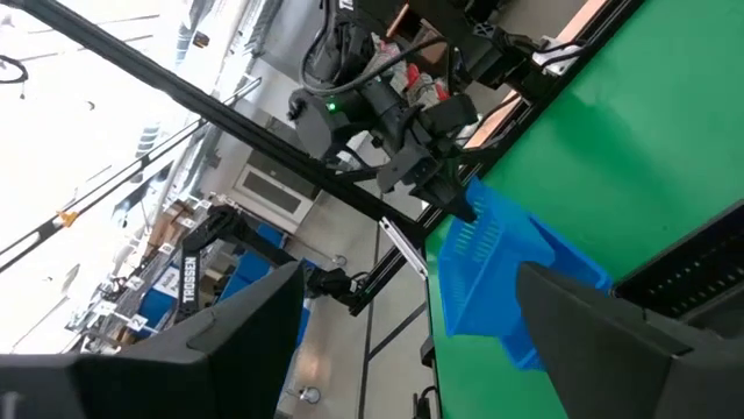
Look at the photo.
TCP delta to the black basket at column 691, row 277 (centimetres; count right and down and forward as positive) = 21.6, 8.2, 14.0
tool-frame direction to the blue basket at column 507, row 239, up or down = down
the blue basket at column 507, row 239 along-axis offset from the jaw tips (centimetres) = 22.6
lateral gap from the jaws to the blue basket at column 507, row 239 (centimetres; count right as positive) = 11.3
